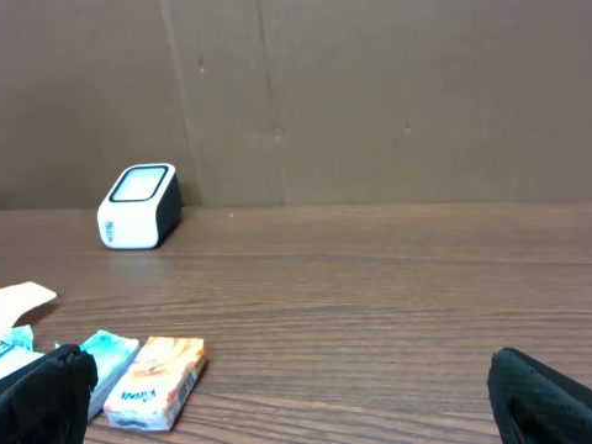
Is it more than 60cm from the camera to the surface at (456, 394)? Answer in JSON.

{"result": false}

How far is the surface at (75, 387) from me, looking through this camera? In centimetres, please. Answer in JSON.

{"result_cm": 8.9}

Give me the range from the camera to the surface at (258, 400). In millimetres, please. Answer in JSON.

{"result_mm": 312}

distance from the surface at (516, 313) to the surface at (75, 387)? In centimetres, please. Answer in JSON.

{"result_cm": 38.1}

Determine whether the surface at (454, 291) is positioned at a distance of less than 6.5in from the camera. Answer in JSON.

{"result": false}

